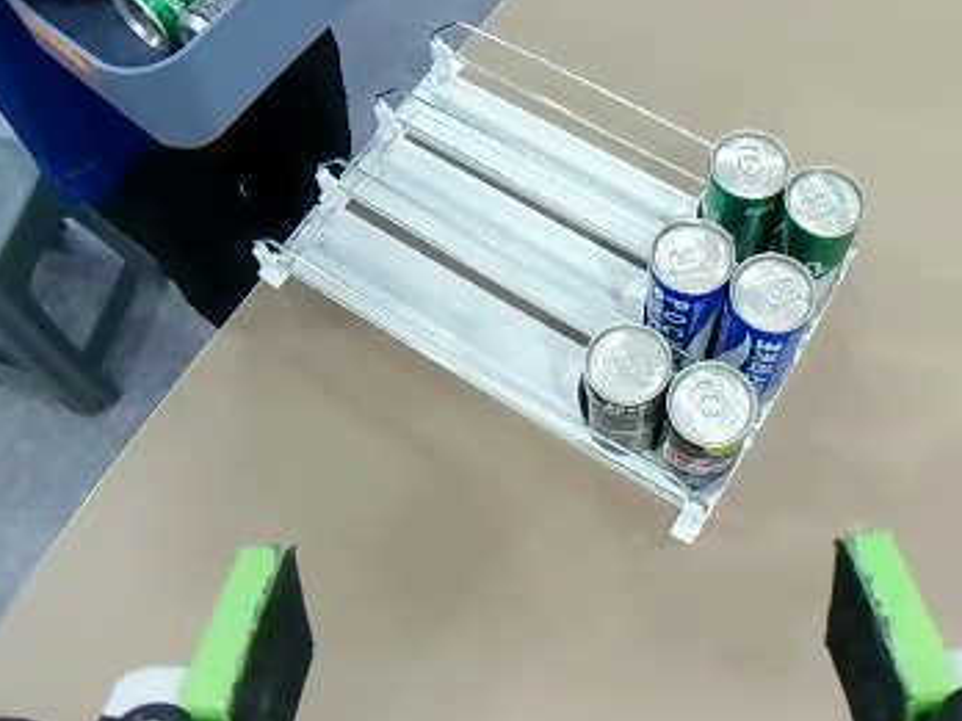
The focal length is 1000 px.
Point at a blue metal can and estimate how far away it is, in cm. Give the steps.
Position in the image: (692, 252)
Endpoints: (651, 278), (726, 297)
Apparent span = √((726 - 651)² + (297 - 278)²) = 77 px
Physical span ≈ 4.6 cm
Depth = focal length × physical span / apparent span = 1000 × 4.6 / 77 = 59.7 cm
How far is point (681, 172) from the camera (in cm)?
77.8
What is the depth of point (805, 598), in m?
0.63
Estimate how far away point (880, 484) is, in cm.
66.1
